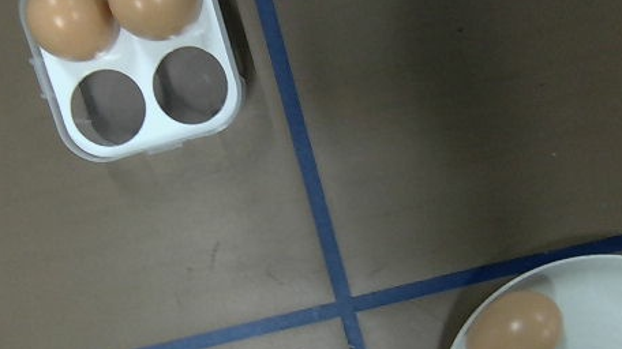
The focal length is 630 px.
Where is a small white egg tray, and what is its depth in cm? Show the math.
Location: (134, 56)
Edge pixels: (39, 80), (223, 21)
Span in pixels = √((223 − 39)² + (80 − 21)²) = 193 px
Real span ≈ 9.9 cm
Distance from the camera = focal length × real span / span in pixels = 630 × 9.9 / 193 = 32.3 cm
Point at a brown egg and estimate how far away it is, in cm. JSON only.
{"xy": [516, 330], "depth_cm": 34.4}
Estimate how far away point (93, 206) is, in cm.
37.6
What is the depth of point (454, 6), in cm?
34.8
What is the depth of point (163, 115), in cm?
33.4
